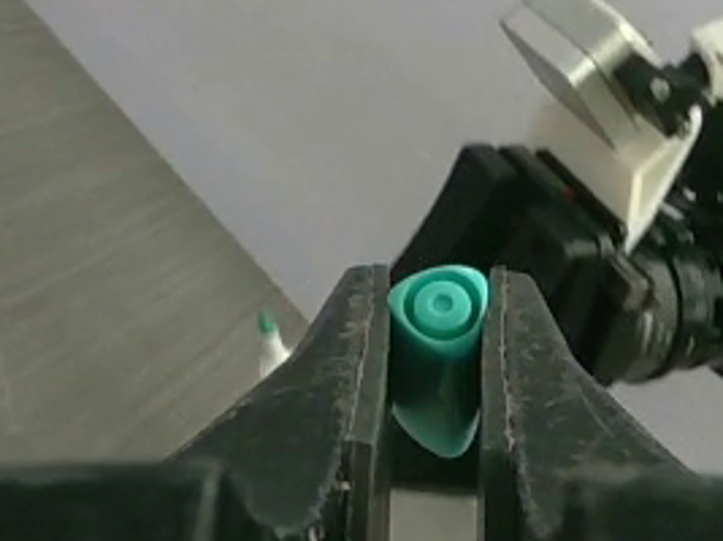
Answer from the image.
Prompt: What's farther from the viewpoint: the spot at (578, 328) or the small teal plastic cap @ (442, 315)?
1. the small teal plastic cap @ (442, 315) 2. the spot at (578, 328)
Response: 2. the spot at (578, 328)

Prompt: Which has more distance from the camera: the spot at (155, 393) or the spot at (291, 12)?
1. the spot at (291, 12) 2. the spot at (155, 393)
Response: 1. the spot at (291, 12)

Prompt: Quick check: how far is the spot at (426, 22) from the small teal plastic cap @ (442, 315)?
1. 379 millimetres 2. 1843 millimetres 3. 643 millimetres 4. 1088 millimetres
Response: 3. 643 millimetres

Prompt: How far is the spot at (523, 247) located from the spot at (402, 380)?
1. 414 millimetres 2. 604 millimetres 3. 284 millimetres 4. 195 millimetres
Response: 4. 195 millimetres

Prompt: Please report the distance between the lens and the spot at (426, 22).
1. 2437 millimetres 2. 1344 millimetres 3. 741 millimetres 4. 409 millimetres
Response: 3. 741 millimetres

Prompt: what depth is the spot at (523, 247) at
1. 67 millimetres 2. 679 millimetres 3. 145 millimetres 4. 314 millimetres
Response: 4. 314 millimetres

